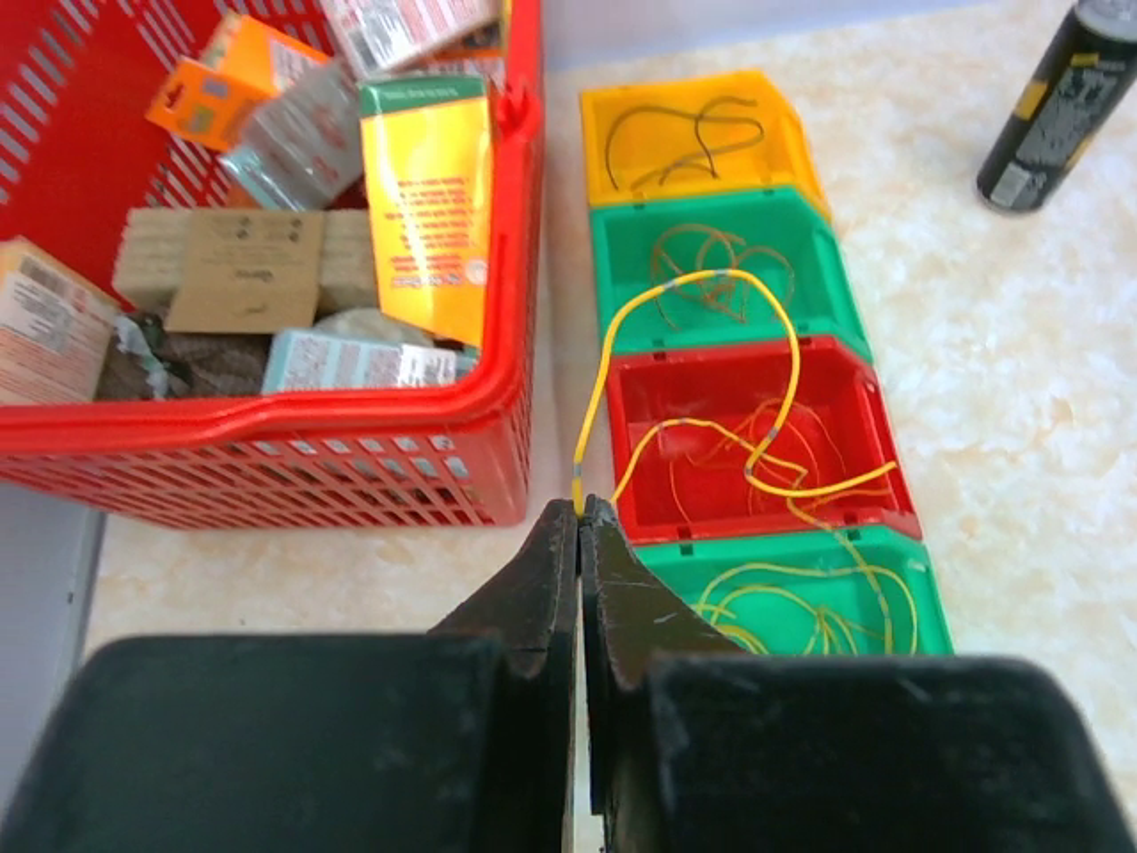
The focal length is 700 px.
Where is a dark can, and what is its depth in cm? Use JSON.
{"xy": [1088, 70], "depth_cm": 43.2}
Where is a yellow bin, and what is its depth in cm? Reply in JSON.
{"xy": [707, 134], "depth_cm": 55.6}
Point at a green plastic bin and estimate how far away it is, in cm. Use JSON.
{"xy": [684, 567], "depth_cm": 37.6}
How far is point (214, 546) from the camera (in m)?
0.479
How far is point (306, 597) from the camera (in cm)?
45.8
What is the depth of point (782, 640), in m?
0.418
